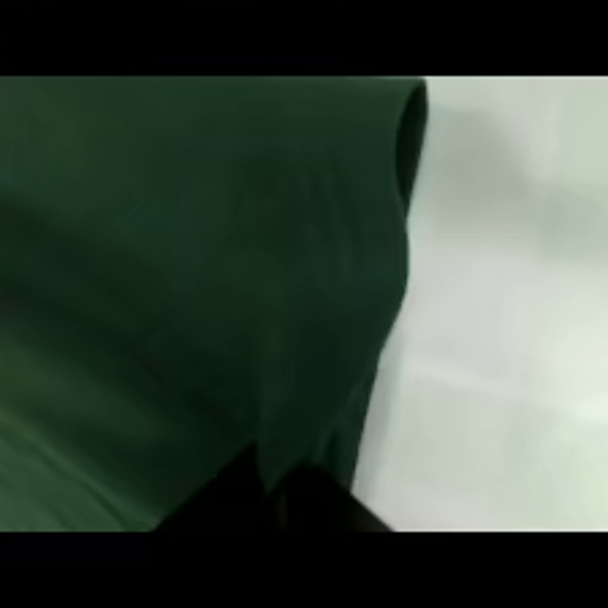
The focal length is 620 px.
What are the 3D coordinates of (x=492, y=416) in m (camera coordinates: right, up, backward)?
(0.069, -0.024, -0.188)

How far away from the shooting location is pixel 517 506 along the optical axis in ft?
0.650

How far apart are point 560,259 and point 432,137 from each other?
0.045m

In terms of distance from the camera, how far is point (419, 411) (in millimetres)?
201

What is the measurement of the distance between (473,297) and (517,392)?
0.031m

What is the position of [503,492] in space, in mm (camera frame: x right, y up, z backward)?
(76, -49, -198)

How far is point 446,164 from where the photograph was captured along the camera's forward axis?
162 millimetres

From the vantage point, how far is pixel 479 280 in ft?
0.564

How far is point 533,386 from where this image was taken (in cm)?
17.8

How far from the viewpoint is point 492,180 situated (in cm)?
15.8

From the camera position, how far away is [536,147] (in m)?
0.150

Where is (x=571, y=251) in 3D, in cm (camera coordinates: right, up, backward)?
(7.7, 2.2, -15.6)

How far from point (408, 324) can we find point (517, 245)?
0.040 metres

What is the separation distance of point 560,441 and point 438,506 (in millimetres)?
51

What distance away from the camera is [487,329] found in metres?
0.177

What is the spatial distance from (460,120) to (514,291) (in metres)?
0.047

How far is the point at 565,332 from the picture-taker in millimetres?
166
